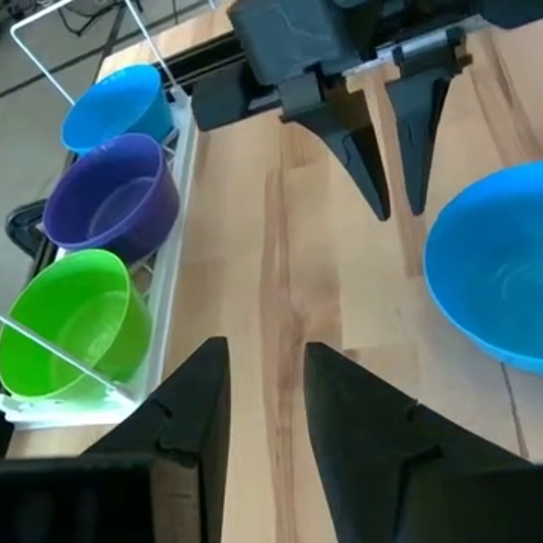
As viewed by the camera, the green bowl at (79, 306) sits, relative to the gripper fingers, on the left.
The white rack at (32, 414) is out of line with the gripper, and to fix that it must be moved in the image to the right.
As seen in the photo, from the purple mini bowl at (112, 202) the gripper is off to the right.
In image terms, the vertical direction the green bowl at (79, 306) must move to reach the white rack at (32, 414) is down.
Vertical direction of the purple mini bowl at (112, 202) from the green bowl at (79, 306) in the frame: up
